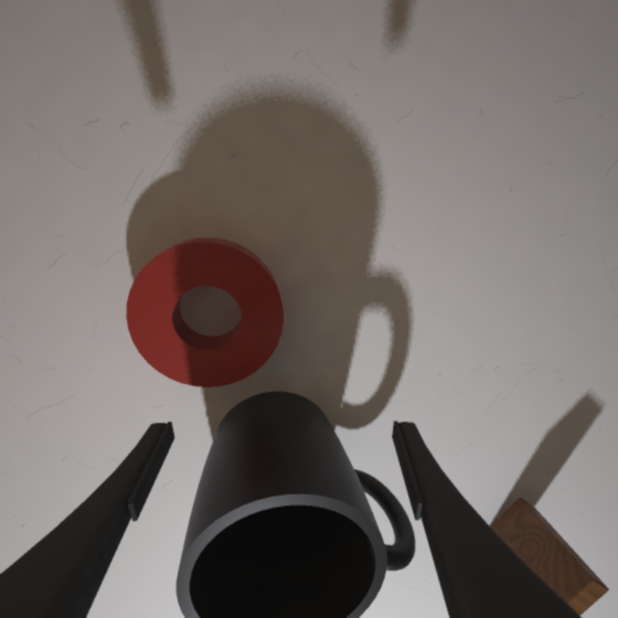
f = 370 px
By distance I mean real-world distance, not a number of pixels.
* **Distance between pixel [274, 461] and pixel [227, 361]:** 55 millimeters
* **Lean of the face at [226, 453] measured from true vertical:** 3°
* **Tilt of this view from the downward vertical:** 19°
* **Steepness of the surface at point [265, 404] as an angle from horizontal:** 83°
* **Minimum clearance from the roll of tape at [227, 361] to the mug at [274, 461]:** 18 millimeters
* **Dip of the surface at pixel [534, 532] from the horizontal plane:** 90°
